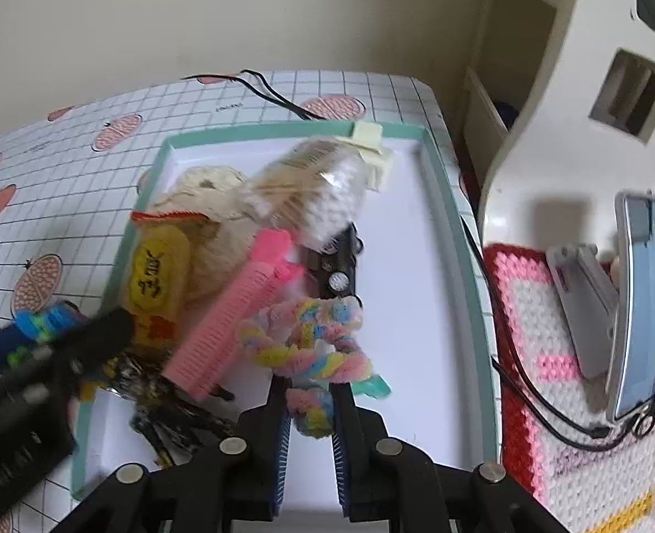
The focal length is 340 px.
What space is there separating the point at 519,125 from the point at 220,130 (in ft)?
0.778

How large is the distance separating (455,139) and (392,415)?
47.3 centimetres

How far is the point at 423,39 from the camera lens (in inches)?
15.38

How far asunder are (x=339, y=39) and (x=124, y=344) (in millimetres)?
468

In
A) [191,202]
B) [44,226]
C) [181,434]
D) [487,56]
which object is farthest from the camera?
[487,56]

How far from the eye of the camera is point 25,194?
0.286 metres

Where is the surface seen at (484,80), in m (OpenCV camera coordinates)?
(0.234, -0.276, 0.406)

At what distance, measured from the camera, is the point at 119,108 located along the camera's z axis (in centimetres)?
36.3

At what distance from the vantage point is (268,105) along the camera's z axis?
341 millimetres

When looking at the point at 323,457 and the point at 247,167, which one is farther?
the point at 247,167

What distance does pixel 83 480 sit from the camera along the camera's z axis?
0.129 metres

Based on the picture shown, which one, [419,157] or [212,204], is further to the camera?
[419,157]

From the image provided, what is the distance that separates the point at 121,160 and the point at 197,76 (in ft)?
0.587

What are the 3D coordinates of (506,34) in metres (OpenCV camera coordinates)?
(0.252, -0.326, 0.340)

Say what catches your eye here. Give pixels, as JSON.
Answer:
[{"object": "twisted pastel rope", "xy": [308, 338]}]

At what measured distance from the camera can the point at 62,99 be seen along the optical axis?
1.433 feet

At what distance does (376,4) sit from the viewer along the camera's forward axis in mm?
354

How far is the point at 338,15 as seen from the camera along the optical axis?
37.2 centimetres
